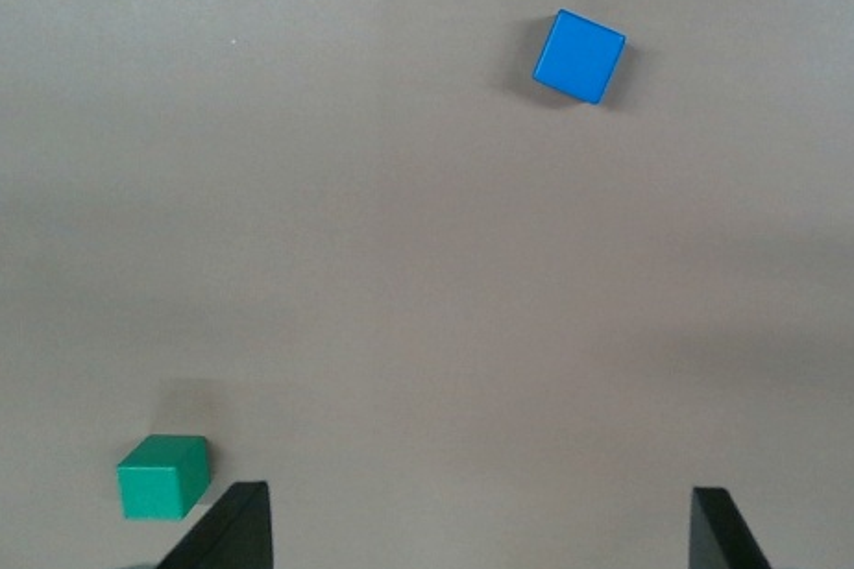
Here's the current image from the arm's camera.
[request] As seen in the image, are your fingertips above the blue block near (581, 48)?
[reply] no
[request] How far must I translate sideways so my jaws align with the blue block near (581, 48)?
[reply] 45 mm to the right
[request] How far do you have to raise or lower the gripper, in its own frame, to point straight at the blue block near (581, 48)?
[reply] 154 mm up
